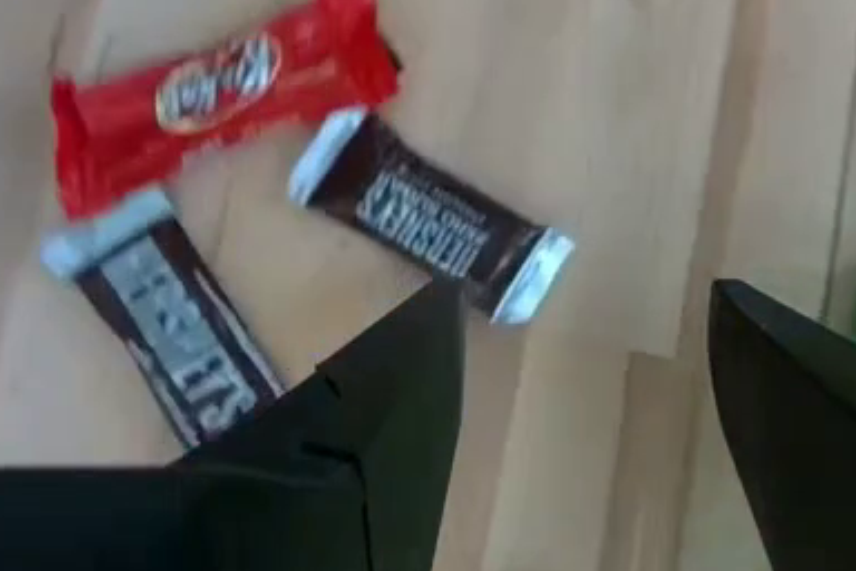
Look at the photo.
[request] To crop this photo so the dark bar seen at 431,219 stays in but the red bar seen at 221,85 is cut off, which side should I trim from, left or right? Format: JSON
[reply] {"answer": "left"}
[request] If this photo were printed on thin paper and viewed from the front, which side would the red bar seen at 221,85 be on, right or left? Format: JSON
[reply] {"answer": "left"}
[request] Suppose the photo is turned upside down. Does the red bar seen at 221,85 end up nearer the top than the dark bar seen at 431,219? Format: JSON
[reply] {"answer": "no"}
